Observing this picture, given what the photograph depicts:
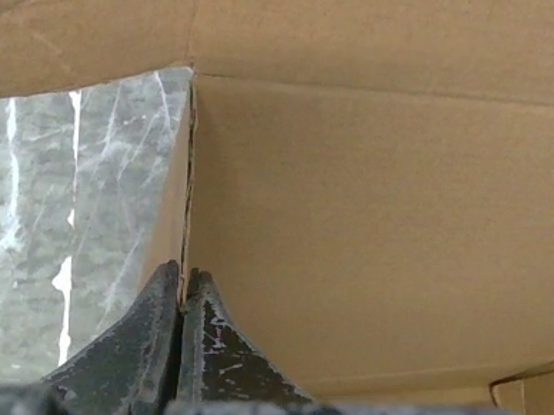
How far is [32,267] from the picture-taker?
1.100 ft

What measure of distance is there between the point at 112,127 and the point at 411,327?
0.22 m

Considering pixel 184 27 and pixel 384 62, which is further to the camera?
pixel 384 62

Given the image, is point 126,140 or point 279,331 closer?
point 279,331

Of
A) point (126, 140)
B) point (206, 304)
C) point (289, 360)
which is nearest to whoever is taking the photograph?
point (206, 304)

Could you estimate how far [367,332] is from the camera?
0.28m

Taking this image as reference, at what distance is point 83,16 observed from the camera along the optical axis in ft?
0.39

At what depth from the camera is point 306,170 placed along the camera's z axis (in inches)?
7.08

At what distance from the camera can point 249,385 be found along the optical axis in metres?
0.08

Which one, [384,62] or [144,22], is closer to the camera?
[144,22]

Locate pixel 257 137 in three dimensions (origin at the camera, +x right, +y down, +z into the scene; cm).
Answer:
(-0.5, -1.8, 16.3)

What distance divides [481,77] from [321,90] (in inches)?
1.77

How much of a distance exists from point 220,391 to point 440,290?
20.2cm

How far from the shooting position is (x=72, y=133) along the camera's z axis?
37.7cm

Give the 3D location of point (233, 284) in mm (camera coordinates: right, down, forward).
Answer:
(-16, 28, 220)

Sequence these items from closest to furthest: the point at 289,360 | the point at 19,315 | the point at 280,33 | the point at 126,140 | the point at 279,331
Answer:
the point at 280,33 → the point at 279,331 → the point at 289,360 → the point at 19,315 → the point at 126,140

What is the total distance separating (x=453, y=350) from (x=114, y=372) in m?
0.27

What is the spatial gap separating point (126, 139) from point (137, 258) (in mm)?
81

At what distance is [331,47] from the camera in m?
0.15

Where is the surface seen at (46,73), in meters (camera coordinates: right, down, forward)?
(-0.049, -0.029, 0.126)

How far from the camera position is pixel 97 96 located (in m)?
0.39

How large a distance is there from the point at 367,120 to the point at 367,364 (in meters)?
0.18

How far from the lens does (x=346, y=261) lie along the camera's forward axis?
0.747ft
